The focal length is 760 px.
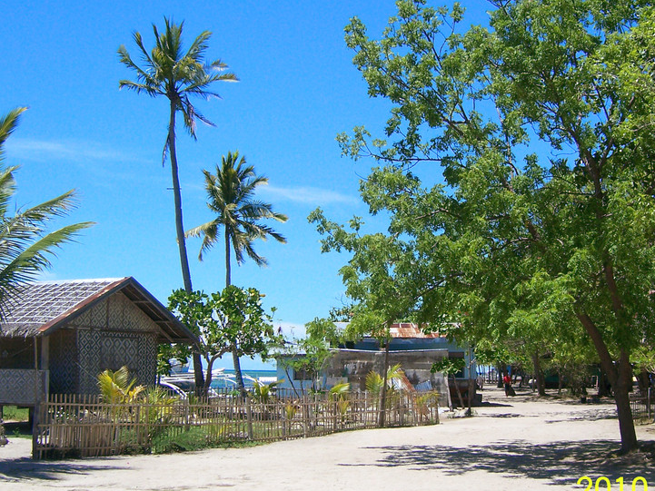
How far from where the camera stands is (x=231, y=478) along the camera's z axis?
13389 millimetres

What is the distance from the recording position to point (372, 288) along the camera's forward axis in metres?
15.6

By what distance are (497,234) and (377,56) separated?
467cm

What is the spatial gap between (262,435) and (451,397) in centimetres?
1384

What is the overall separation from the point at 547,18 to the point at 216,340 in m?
17.9

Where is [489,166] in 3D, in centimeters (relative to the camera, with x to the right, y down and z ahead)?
(298, -146, 1384)

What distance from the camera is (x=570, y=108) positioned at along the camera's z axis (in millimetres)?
13523

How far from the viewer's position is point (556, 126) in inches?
569

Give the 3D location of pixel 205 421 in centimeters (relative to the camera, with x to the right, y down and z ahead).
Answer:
(-295, 428, 1850)

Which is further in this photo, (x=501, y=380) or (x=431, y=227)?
(x=501, y=380)

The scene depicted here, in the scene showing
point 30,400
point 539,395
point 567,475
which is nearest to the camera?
point 567,475

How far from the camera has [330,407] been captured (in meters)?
22.3

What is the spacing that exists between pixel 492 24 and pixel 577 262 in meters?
5.33

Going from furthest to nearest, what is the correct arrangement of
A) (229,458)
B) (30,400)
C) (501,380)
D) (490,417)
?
(501,380) > (490,417) > (30,400) > (229,458)

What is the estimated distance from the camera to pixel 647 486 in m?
11.3

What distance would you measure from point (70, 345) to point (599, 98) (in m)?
16.4

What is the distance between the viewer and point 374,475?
13.8m

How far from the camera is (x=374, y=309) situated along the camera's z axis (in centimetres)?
1614

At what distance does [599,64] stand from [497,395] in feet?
120

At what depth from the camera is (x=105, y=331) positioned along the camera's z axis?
77.6 ft

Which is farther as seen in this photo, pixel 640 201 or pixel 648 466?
pixel 648 466

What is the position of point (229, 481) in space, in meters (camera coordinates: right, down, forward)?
(-1.67, 4.04, 13.04)

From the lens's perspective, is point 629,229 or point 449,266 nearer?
point 629,229
